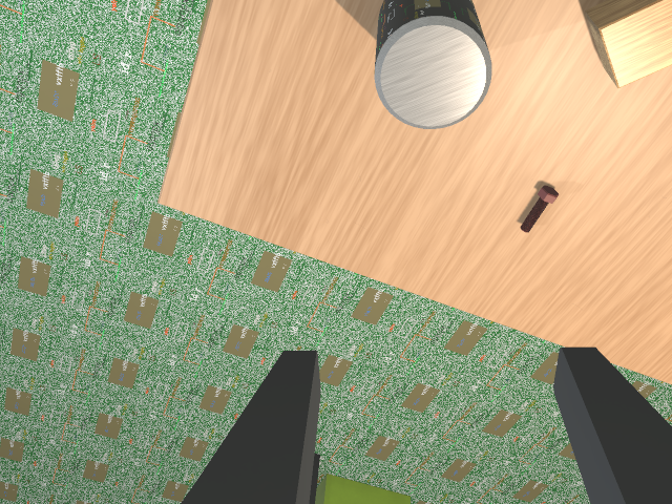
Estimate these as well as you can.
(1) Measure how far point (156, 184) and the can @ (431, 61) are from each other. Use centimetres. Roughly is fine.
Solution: Just about 121 cm.
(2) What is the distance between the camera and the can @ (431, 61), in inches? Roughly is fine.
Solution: Around 15 in.
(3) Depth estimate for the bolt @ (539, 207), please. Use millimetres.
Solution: That's 555 mm.
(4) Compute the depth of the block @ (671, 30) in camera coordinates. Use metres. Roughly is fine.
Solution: Looks like 0.42 m.
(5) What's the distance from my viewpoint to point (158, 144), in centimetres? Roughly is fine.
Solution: Depth: 143 cm.
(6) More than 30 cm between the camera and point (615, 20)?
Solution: yes
